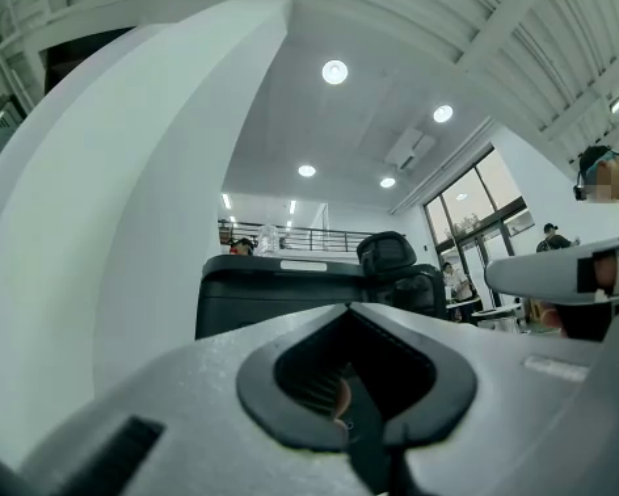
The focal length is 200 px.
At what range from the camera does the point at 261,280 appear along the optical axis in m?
0.557

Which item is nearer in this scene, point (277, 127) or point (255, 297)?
point (255, 297)

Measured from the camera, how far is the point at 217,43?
0.239m

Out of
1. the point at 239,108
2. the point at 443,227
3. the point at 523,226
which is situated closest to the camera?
the point at 239,108

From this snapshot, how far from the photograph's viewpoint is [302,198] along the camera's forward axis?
684.6cm

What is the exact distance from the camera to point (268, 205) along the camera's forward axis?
659.1 centimetres

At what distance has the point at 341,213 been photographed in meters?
6.861

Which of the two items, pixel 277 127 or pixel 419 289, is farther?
pixel 277 127

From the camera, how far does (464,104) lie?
3.091m

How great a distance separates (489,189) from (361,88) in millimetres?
4377

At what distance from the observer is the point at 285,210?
6.690 metres

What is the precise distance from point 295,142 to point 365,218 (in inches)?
144.28

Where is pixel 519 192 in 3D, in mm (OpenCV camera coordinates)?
(4680, -1037, 2846)

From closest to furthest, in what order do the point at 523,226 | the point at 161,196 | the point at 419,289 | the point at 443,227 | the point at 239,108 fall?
1. the point at 161,196
2. the point at 239,108
3. the point at 419,289
4. the point at 523,226
5. the point at 443,227

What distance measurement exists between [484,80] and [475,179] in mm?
4682

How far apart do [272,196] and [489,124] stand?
6.934 meters

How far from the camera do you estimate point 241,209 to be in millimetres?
6395

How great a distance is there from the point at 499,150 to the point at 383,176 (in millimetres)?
3490

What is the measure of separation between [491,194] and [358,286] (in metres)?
5.841

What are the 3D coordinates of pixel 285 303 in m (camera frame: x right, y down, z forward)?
(-0.068, 0.155, 0.560)

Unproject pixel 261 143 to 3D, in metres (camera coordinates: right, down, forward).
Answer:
(-1.381, -2.781, 4.912)

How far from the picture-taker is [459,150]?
402.1 cm

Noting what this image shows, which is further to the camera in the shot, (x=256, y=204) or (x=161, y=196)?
(x=256, y=204)
